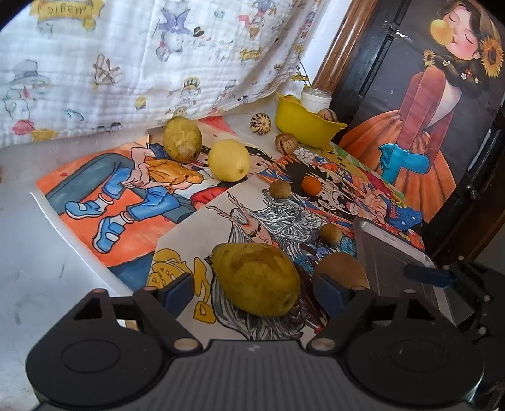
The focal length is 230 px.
(1) If you number the objects in this photo along a horizontal line so that the small orange fruit near [311, 185] gets a larger number than the yellow lemon, do you start counting from the right or left?
Solution: left
(2) To drag the yellow lemon away from the small orange fruit near [311, 185], should I pull it rightward in the picture?
Solution: no
(3) Suppose you skip the white jar except when it is farther from the camera than the yellow-green mango. Do you skip the white jar?
Solution: no
(4) If you ran np.fliplr on the photo, which side would the printed cloth near [126, 63] appear on, right or left?
Solution: right
(5) Making a collage where they overlap and the real depth order is kept, which of the yellow-green mango or the small orange fruit near [311, 185] goes in front?
Solution: the yellow-green mango
